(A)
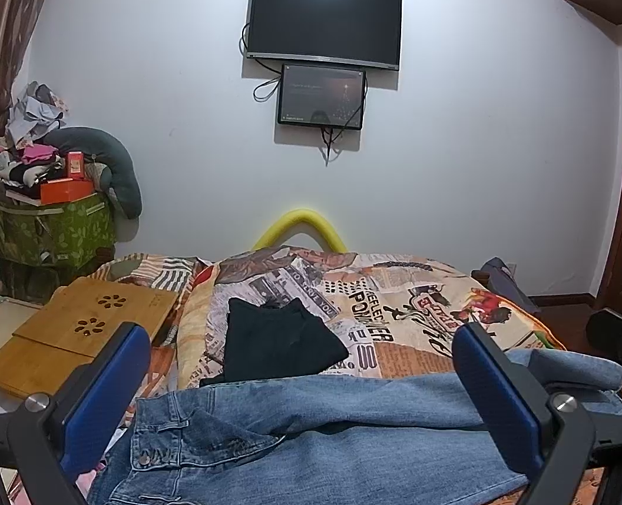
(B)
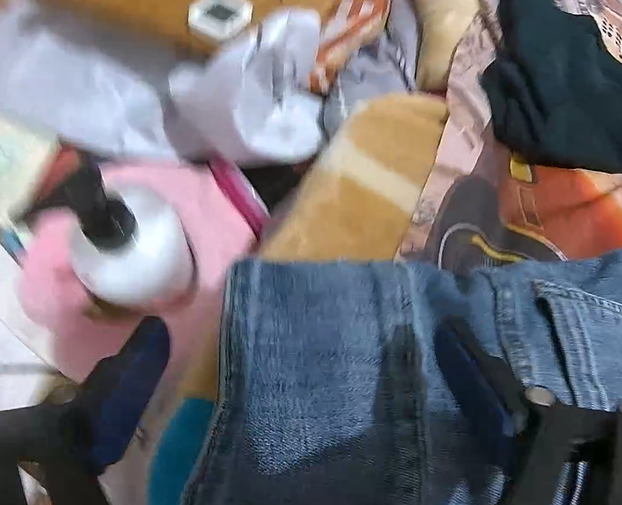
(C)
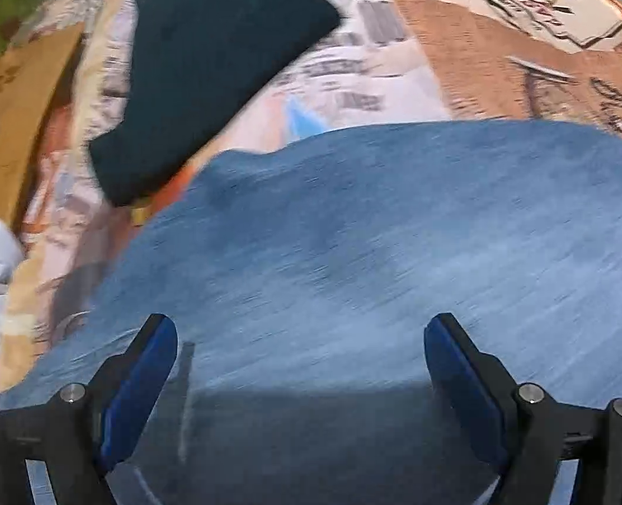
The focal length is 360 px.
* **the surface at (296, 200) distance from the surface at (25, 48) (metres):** 0.74
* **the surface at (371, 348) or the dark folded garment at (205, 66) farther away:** dark folded garment at (205, 66)
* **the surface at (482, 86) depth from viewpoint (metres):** 0.22
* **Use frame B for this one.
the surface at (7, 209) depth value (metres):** 0.25
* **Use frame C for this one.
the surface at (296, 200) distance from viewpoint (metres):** 0.16
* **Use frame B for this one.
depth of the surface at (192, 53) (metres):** 0.24
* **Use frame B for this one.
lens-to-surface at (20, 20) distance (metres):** 0.27
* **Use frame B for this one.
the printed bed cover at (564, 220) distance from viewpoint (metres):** 0.22
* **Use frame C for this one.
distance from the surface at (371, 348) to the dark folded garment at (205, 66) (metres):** 0.26
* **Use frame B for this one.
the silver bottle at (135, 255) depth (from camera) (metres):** 0.17
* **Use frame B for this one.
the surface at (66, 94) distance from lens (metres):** 0.27
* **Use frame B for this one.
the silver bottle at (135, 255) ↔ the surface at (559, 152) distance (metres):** 0.32
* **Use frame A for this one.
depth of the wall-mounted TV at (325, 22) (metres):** 1.43
